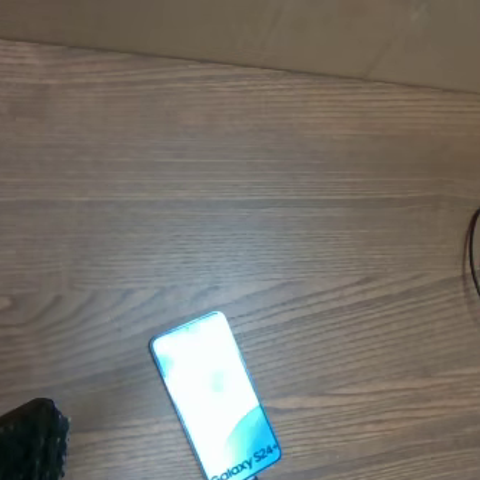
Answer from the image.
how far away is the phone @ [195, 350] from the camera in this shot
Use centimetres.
Its depth is about 44.9 cm.

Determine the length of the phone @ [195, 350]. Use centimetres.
I'd put the phone @ [195, 350] at 15.7 cm.

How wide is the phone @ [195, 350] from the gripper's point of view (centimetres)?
Approximately 7.2 cm.

